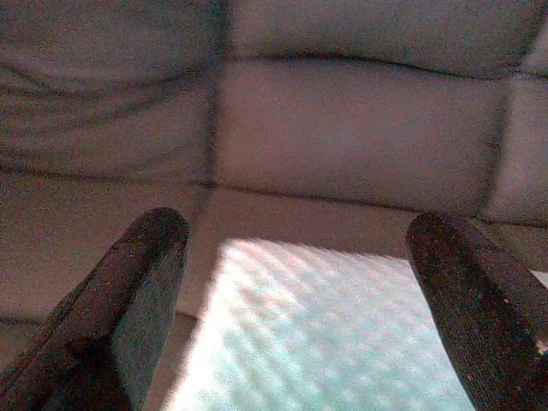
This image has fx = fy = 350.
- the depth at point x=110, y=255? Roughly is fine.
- Around 7cm.
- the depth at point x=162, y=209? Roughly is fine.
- Around 10cm.
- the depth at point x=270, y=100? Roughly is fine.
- Around 61cm.
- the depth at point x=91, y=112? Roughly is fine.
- Around 59cm.
